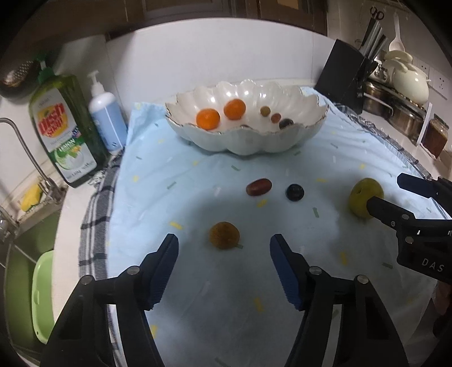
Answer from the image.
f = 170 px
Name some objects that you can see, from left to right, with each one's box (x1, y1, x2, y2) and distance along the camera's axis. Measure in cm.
1. white scalloped bowl: [166, 80, 328, 156], 17.9 cm
2. brown round fruit: [209, 222, 240, 250], 15.2 cm
3. brown round fruit: [223, 99, 246, 120], 31.1 cm
4. brown round fruit: [246, 178, 272, 196], 19.8 cm
5. brown round fruit: [260, 106, 271, 117], 32.7 cm
6. brown round fruit: [271, 113, 281, 123], 30.7 cm
7. dark blueberry: [279, 118, 294, 130], 27.2 cm
8. dark blueberry: [286, 184, 305, 202], 18.9 cm
9. yellow-green fruit: [349, 178, 384, 219], 14.4 cm

